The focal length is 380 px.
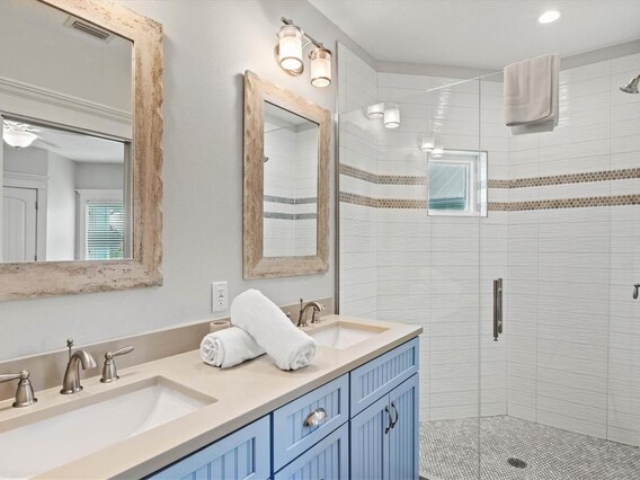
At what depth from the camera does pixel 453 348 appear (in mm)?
2432

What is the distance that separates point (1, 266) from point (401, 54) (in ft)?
8.75

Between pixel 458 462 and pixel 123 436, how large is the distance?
189cm

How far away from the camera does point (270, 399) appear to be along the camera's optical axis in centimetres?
98

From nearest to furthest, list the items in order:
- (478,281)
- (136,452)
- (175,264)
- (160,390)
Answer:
(136,452), (160,390), (175,264), (478,281)

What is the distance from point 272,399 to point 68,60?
113 cm

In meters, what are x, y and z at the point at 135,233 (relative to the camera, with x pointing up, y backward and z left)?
(0.02, -1.25, 0.61)

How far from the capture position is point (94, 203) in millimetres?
1164

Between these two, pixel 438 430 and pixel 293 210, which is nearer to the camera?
pixel 293 210

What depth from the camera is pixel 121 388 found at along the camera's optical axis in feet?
3.44

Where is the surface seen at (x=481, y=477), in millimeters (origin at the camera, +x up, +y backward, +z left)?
(-1266, -2038, -863)

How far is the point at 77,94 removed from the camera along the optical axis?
44.4 inches

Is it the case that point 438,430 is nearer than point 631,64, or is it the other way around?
point 631,64

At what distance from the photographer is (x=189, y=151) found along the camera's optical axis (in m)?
1.43

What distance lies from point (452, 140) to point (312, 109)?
0.94 m

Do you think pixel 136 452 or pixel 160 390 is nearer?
pixel 136 452

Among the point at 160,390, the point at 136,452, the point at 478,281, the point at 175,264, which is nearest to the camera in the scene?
the point at 136,452

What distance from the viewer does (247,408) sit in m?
0.92

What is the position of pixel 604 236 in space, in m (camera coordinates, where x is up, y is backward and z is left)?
(0.02, -2.11, -1.57)

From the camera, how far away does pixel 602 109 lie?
2075 millimetres

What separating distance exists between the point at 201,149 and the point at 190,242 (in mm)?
368

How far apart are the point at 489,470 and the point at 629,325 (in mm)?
1085

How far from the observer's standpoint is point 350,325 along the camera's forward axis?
197cm
